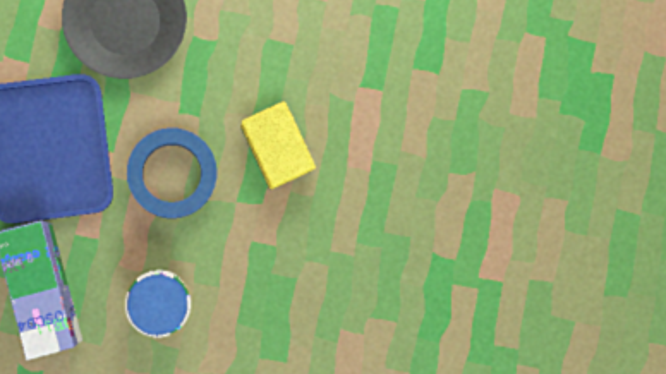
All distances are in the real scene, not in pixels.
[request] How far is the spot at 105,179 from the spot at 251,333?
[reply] ~275 mm
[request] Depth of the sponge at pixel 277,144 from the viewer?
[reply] ~1150 mm
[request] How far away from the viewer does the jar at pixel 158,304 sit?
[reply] ~1024 mm
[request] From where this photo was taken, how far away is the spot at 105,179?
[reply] ~1146 mm
